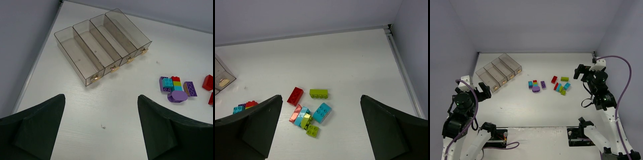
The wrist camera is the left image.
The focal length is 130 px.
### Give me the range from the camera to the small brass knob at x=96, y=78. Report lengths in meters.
0.451 meters

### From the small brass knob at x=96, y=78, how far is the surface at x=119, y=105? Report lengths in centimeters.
12.7 centimeters

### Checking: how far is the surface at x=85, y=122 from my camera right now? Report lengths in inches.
16.7 inches

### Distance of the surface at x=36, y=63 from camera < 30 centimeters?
no

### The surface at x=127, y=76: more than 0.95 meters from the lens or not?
no

